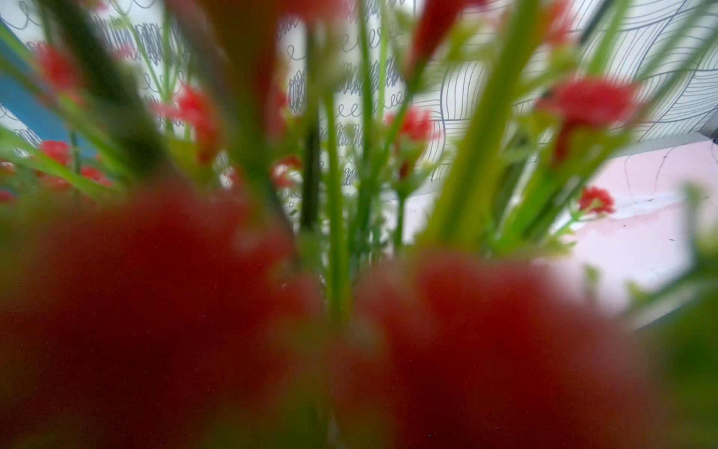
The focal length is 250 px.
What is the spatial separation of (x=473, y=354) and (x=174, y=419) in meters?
0.06

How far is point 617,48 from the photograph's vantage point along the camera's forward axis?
24.5 cm

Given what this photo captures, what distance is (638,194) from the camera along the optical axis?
25.8 cm

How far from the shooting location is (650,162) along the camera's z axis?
0.28 metres

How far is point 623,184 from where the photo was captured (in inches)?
10.58

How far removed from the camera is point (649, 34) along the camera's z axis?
0.789 ft

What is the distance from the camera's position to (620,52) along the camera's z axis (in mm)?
248

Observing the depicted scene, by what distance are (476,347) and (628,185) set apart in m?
0.35

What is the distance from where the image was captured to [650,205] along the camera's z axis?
24.8 centimetres

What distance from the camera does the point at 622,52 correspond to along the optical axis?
0.25 m

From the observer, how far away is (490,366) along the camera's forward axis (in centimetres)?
5.2

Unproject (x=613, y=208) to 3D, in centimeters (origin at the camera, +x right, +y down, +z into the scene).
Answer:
(26.0, -1.1, 25.2)

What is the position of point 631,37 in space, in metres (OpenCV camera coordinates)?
(0.266, -0.164, 0.240)

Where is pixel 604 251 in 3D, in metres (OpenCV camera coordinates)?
(0.223, 0.026, 0.225)
